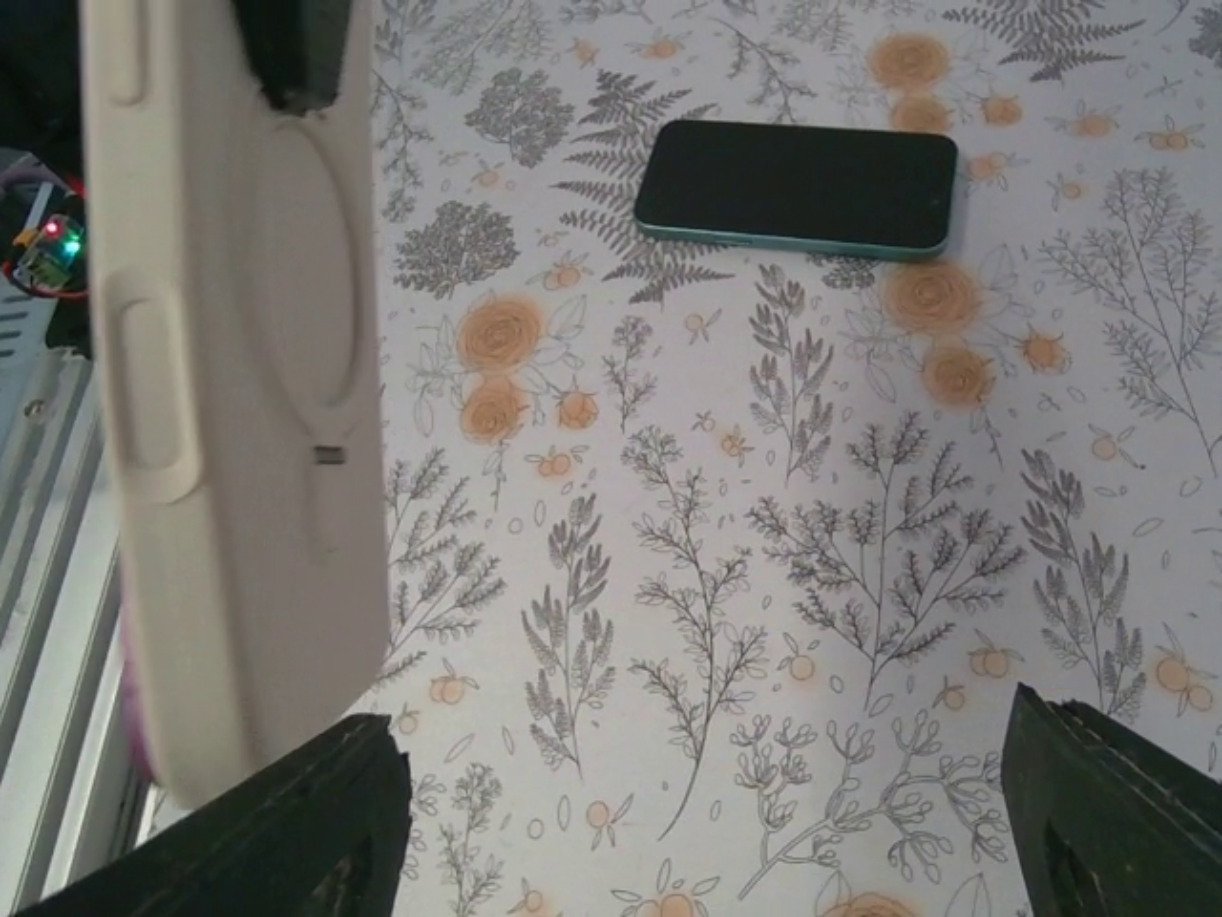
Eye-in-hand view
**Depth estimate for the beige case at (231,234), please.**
Around 101 millimeters

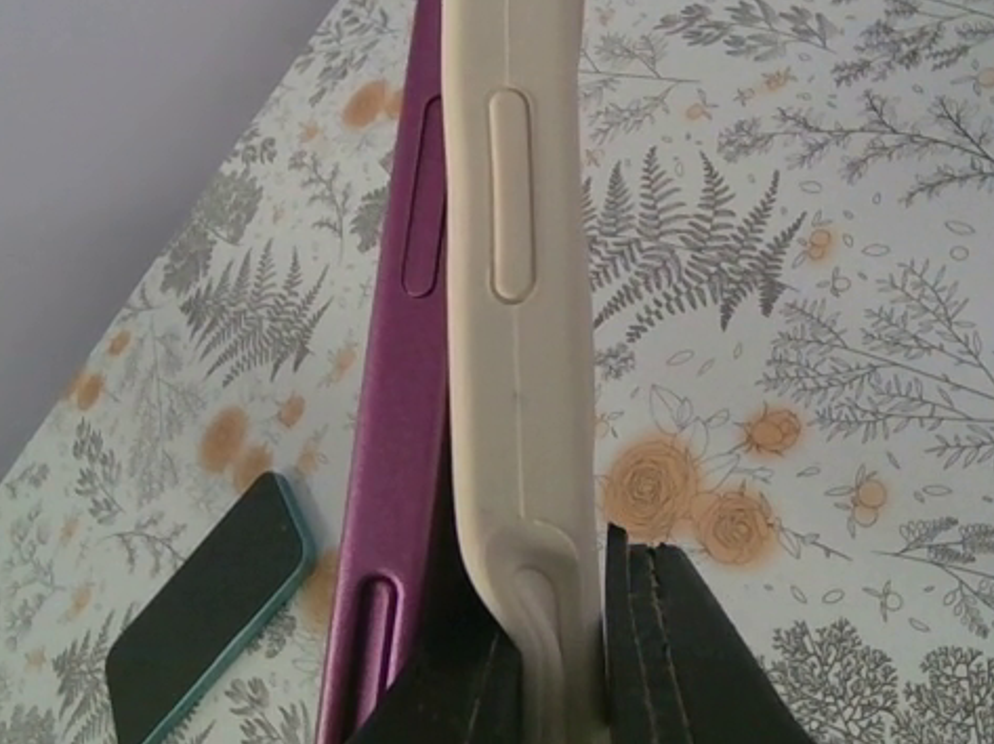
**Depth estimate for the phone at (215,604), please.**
Around 462 millimeters

